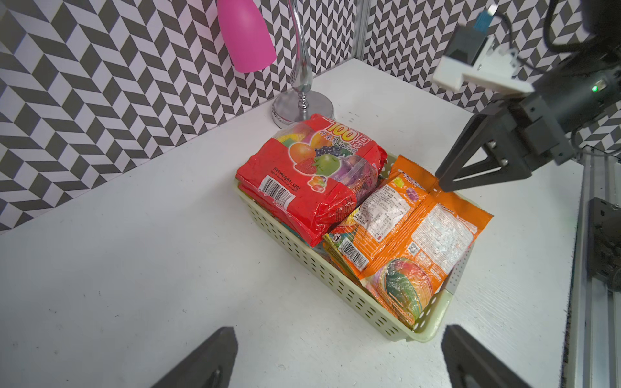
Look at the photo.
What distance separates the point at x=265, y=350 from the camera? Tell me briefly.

It's about 26.3 centimeters away.

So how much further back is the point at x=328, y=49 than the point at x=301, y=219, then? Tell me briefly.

40.1 centimeters, approximately.

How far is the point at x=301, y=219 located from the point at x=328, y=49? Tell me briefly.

They're about 61.0 centimeters apart.

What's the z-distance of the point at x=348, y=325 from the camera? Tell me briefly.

Looks like 28.4 centimeters.

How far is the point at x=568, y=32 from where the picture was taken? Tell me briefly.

45.8 centimeters from the camera.

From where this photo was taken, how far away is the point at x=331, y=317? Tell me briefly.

It's 28.7 centimeters away.

